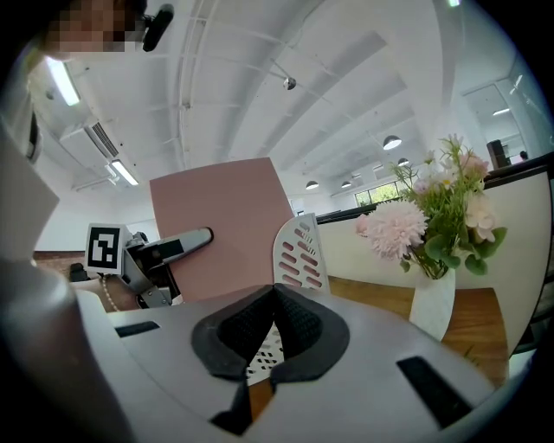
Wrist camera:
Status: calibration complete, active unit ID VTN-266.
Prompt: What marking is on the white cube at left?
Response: It has a black-and-white square fiducial marker.

Prompt: What is the distance between the camera and point (348, 136)? (in feet) Just the number.
Response: 11.8

Prompt: Which is farther away in this picture, the spot located at (301, 251) or point (240, 157)?
Response: point (240, 157)

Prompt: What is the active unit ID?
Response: The active unit ID is VTN-266.

Prompt: Depth of point (270, 112) from the viewer? (in feet) Just the number.
Response: 8.4

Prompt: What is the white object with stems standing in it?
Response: A vase

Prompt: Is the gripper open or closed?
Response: Closed or nearly closed

Prompt: depth from camera for the spot located at (220, 229)
(in feet) Just the number.
Response: 0.6

